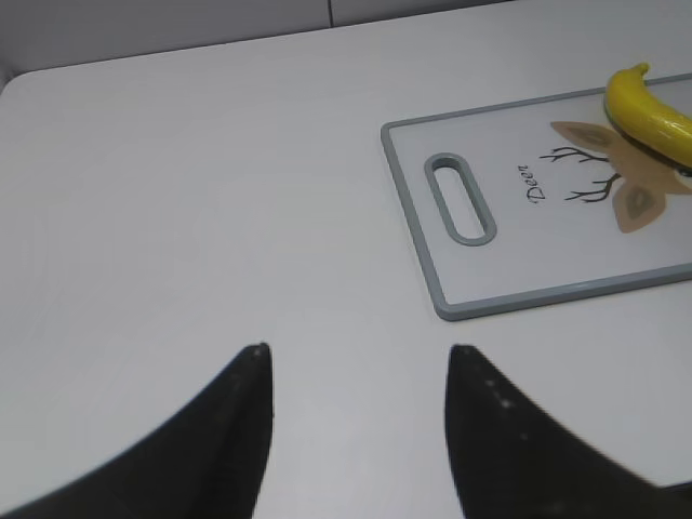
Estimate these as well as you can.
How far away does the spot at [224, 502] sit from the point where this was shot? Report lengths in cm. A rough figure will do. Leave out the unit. 8
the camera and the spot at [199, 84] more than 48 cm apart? yes
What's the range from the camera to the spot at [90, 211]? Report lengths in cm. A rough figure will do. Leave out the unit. 48
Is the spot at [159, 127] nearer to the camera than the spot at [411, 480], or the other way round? spot at [411, 480]
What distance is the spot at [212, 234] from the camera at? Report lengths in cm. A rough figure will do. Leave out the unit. 46
